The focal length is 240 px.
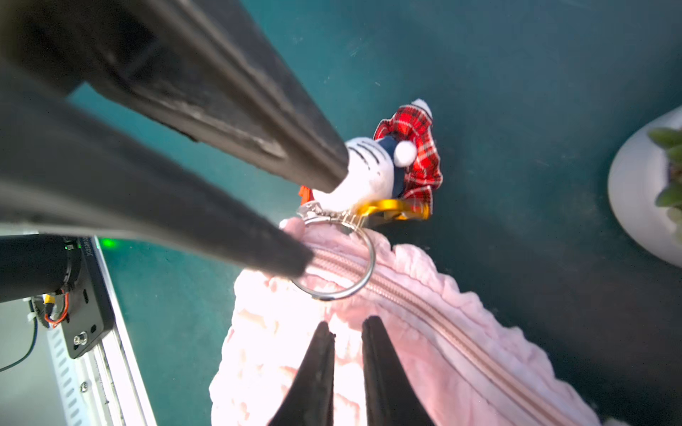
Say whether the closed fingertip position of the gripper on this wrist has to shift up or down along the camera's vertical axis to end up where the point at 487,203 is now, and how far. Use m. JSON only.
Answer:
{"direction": "up", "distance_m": 0.051}

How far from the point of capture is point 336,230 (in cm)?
11.3

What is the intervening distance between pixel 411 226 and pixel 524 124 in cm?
9.0

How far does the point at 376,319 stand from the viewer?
92 millimetres

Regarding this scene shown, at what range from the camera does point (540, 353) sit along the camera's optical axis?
0.321ft

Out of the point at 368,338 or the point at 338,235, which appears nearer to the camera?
the point at 368,338

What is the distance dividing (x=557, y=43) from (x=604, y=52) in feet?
0.078

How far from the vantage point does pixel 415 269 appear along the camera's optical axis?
0.347 feet

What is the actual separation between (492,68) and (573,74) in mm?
43

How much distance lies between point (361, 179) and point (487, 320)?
77 millimetres

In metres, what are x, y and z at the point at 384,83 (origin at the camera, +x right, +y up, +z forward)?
(0.033, 0.084, 0.180)

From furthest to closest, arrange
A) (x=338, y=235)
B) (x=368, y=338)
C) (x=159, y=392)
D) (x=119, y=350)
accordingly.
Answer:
(x=119, y=350), (x=159, y=392), (x=338, y=235), (x=368, y=338)

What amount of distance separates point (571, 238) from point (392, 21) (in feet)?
0.590

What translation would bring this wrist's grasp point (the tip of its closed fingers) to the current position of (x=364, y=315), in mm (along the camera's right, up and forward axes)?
(5, 7, 6)

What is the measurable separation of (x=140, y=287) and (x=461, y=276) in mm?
308

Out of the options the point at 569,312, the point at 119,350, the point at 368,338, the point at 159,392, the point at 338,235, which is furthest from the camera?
the point at 119,350

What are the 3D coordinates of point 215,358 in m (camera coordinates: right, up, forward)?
(-0.111, -0.129, 0.213)

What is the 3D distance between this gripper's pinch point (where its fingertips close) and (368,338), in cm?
1.4

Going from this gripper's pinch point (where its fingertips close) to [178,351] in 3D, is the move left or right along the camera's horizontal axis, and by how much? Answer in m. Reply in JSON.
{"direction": "left", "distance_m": 0.160}

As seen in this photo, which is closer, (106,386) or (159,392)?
(159,392)

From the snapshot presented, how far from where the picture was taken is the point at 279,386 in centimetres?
11.1

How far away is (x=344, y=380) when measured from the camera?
10.3 centimetres

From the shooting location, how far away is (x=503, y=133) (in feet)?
0.498

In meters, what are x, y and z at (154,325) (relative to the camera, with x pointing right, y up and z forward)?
(-0.188, -0.115, 0.241)

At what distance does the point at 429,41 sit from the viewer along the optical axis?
0.171 meters

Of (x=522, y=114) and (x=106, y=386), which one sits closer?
(x=522, y=114)

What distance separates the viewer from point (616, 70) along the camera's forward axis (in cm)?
13.5
